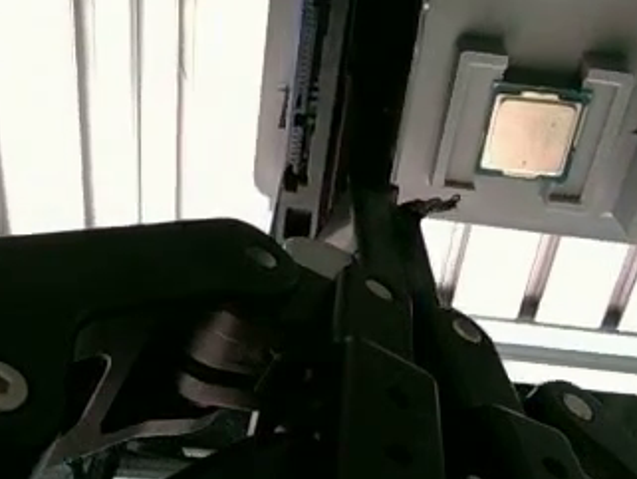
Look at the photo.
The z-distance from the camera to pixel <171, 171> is 13.1 in.
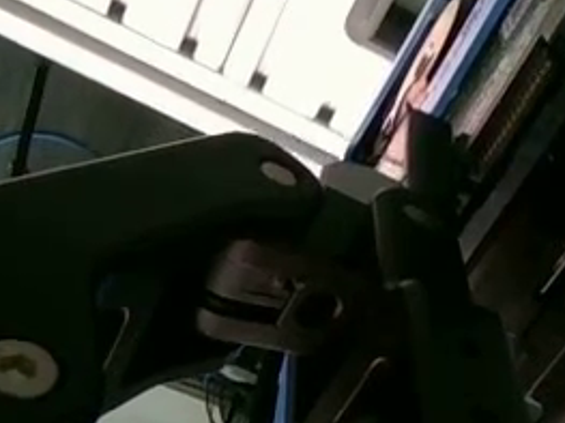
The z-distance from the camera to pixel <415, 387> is 3.3 in.
